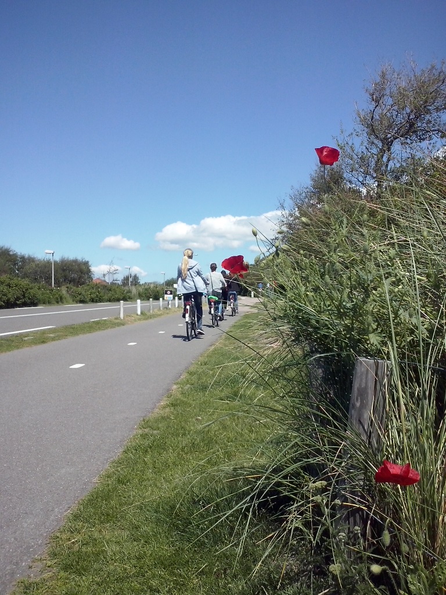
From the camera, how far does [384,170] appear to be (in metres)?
3.82

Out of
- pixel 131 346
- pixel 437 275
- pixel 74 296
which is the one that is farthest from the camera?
pixel 74 296

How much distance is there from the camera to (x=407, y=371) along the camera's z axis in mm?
2244

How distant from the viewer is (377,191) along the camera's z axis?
3.12 metres

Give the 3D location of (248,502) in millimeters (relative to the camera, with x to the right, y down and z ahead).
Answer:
(137, 1114, 3002)

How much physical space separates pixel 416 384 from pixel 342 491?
0.52 metres

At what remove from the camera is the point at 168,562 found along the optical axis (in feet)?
8.98

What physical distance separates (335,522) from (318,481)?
0.18 metres

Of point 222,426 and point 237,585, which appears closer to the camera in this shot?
point 237,585

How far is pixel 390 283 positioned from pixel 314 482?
38.5 inches

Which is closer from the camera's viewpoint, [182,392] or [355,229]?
[355,229]

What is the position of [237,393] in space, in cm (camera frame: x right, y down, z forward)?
(16, 105, 605)

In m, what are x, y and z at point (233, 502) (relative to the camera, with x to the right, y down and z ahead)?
(0.05, 1.09, 2.92)

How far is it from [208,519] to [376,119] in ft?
49.4

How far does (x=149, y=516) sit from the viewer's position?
10.6ft

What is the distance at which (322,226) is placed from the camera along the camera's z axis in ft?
9.73

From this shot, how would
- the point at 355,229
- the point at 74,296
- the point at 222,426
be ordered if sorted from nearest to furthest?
the point at 355,229, the point at 222,426, the point at 74,296

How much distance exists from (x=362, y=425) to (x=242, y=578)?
952 millimetres

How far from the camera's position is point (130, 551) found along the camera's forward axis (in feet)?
9.38

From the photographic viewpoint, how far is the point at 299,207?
3508 millimetres

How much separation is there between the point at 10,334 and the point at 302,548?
540 inches

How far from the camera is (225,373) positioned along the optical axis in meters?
6.85
